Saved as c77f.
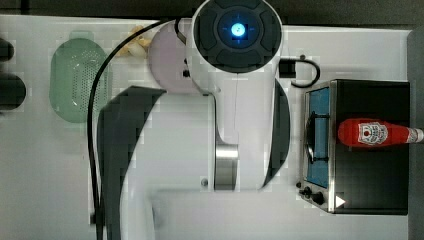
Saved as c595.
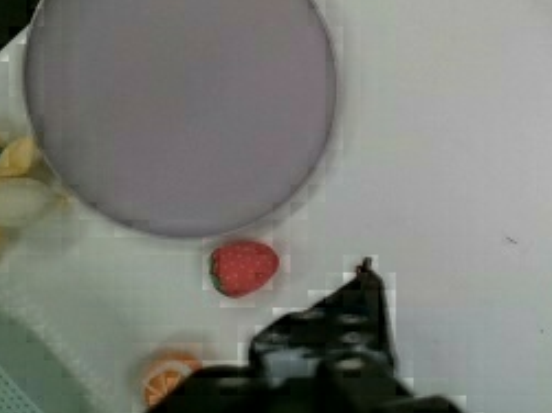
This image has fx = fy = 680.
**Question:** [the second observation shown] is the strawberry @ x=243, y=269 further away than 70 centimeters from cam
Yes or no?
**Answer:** no

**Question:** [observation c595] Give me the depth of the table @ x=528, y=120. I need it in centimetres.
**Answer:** 49 centimeters

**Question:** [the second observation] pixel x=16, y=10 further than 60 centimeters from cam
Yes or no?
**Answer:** yes

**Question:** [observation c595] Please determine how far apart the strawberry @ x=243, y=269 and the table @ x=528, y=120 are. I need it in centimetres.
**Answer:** 24 centimeters

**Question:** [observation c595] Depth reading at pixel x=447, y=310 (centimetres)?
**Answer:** 49 centimeters

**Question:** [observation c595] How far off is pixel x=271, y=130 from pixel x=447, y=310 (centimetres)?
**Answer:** 19 centimeters

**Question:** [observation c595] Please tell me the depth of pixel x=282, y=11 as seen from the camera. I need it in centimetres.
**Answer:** 50 centimeters

